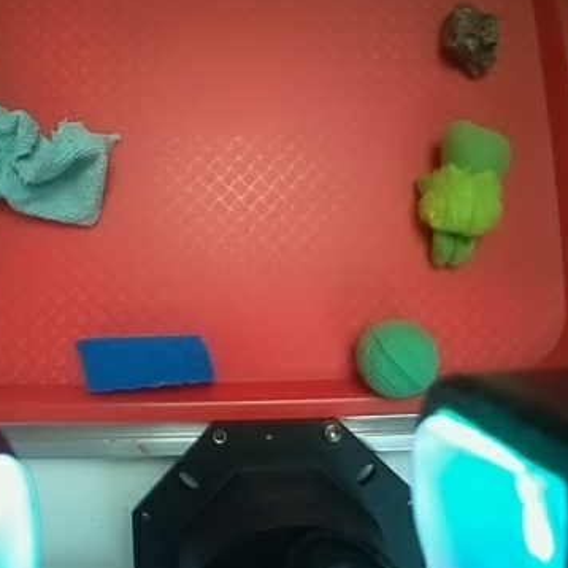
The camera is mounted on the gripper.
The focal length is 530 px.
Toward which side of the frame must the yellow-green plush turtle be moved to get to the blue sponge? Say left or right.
Left.
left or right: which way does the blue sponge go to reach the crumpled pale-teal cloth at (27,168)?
Left.
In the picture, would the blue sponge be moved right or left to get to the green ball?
Right.
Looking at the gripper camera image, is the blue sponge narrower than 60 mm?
Yep.
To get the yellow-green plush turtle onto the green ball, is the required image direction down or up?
Down.
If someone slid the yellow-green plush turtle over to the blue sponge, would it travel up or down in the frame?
Down.
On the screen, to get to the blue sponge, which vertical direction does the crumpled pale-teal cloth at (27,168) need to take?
Down.
